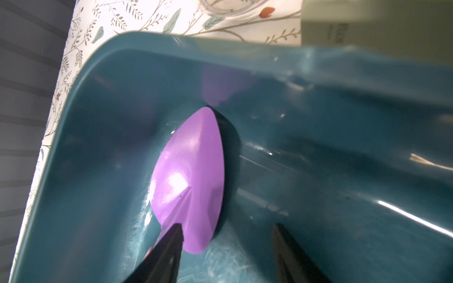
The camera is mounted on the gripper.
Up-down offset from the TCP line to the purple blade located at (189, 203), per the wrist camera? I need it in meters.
Up: 0.005 m.
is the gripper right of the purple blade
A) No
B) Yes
B
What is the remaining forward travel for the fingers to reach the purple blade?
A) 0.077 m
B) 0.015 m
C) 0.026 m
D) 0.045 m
B
